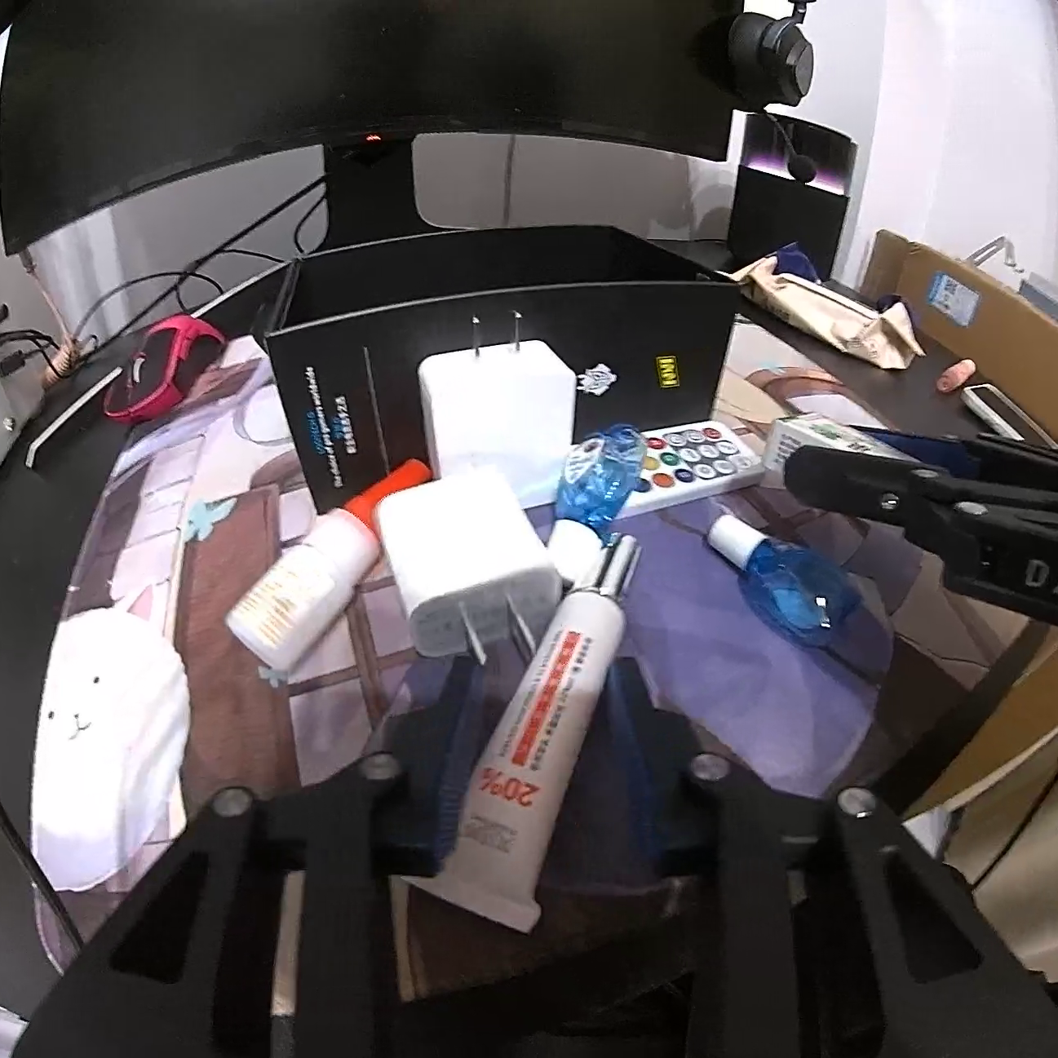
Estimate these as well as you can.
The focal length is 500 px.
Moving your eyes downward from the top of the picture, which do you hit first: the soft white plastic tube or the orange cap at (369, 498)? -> the orange cap
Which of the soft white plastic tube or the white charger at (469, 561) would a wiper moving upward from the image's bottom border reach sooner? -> the soft white plastic tube
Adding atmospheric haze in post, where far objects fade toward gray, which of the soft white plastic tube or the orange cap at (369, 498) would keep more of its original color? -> the soft white plastic tube
